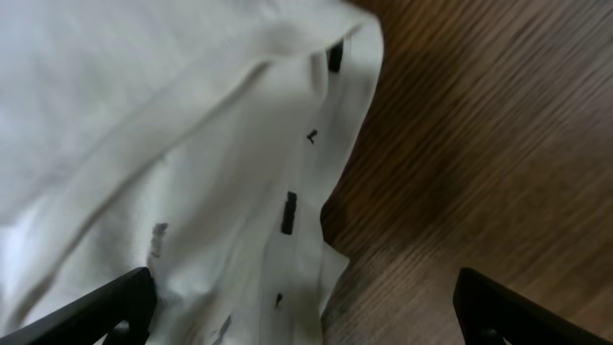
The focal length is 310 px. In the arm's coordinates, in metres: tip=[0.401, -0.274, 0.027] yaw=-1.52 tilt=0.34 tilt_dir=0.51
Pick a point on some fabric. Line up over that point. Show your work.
Fabric: pixel (169, 96)
Going straight down, the gripper lands at: (316, 246)
Error right in the image ≈ -0.058 m
Error up in the image ≈ 0.058 m
Image right, in the arm's axes = (cos(yaw), sin(yaw)) = (cos(-1.52), sin(-1.52)) = (0.051, -0.999)
Image up, in the arm's axes = (-sin(yaw), cos(yaw)) = (0.999, 0.051)
Move = error right × image right + error up × image up = -0.058 × (0.051, -0.999) + 0.058 × (0.999, 0.051) = (0.055, 0.061) m
Target = tip + move = (0.401, -0.274) + (0.055, 0.061) = (0.456, -0.213) m
Distance to move = √(0.055² + 0.061²) = 0.082 m
Lined up before moving (within 0.02 m)? 0.082 ≥ 0.02, so no
